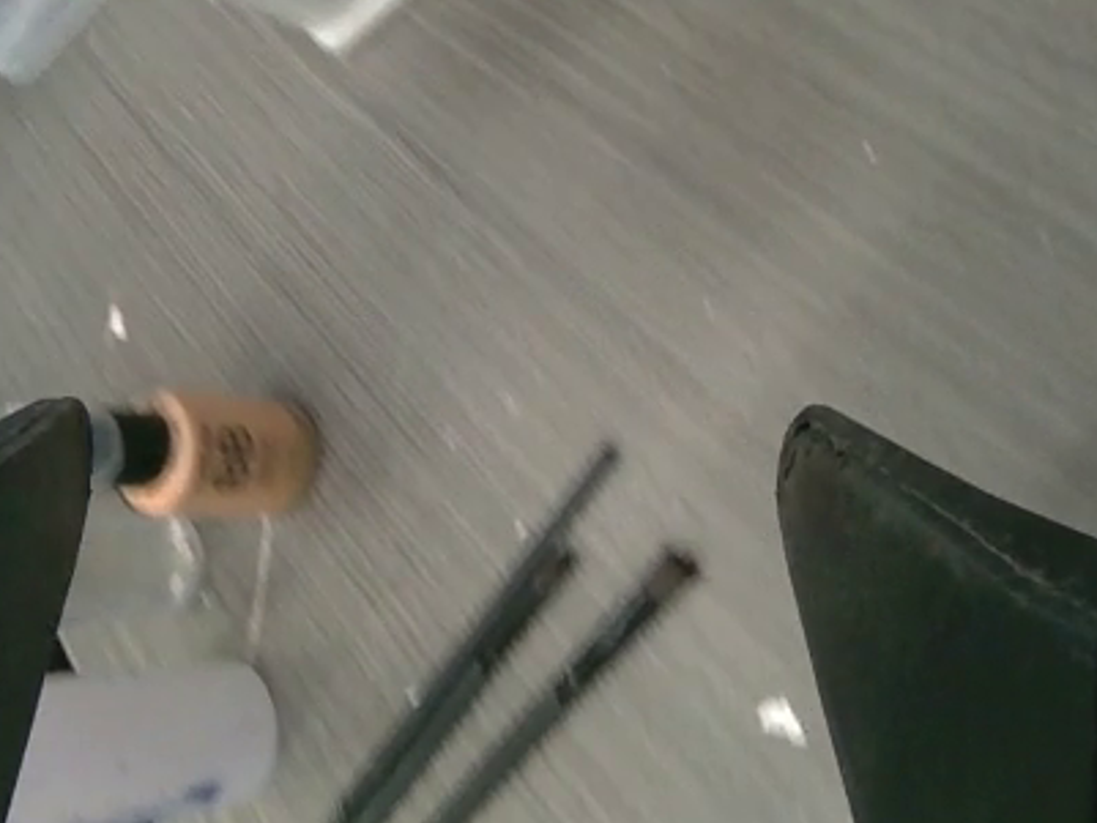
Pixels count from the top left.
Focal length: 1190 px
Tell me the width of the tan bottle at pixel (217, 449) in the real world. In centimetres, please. 3.4
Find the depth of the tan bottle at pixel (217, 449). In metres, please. 0.337
